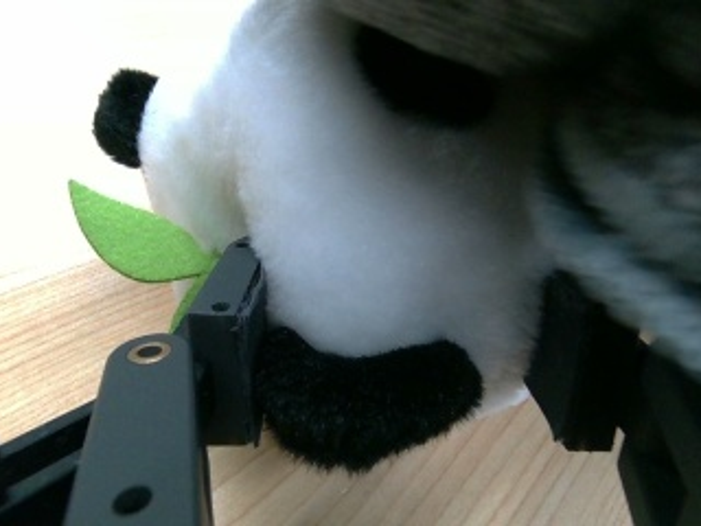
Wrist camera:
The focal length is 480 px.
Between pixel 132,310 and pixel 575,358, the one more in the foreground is pixel 575,358.
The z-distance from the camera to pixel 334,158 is 7.6 cm.
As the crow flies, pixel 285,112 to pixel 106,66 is 20.4 cm.
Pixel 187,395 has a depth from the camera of 6.1 cm.
